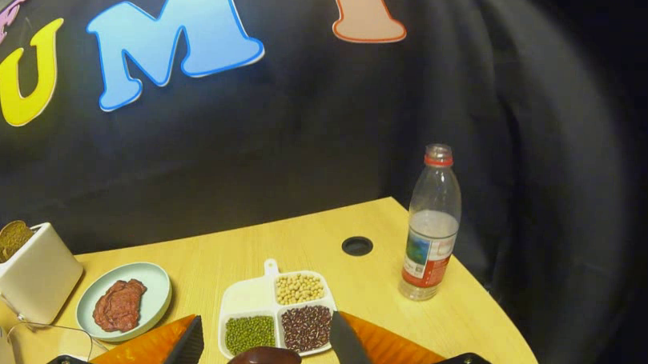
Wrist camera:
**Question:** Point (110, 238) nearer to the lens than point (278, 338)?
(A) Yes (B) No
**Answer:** B

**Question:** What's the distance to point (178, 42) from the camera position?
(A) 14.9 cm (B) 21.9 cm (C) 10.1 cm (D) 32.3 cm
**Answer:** D

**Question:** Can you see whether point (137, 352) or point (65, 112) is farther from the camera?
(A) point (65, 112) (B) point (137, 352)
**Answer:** A

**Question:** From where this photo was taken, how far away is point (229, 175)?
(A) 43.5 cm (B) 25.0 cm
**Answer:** A

